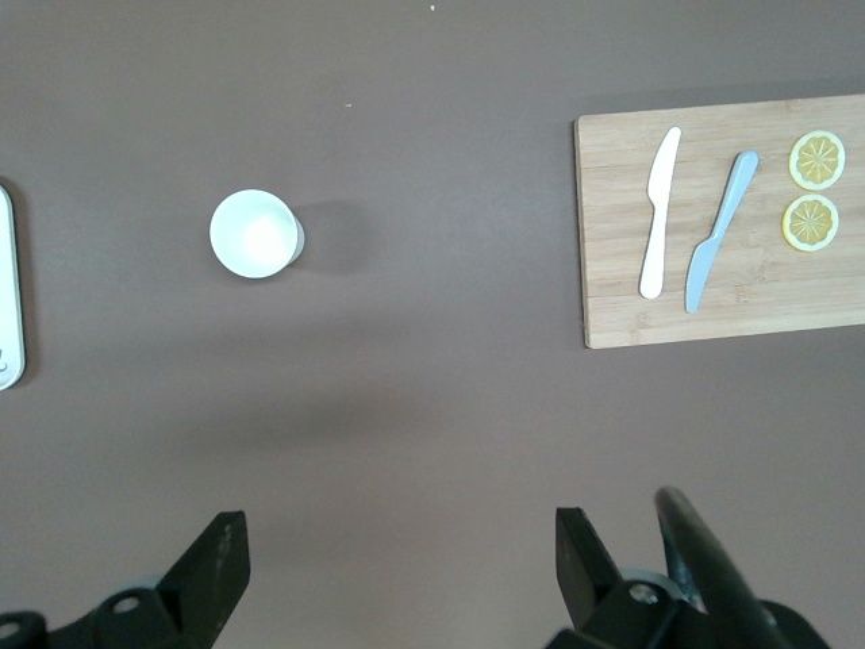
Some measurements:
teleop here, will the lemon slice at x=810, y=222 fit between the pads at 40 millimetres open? Nope.
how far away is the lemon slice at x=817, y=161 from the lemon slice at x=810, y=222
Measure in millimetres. Roughly 62 millimetres.
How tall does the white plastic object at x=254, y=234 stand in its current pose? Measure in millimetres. Roughly 73 millimetres.
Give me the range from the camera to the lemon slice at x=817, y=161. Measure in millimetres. Roughly 539 millimetres.
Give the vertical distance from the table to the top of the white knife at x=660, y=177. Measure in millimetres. Roughly 15 millimetres.
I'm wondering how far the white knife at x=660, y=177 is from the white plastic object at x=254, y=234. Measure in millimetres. Roughly 419 millimetres.
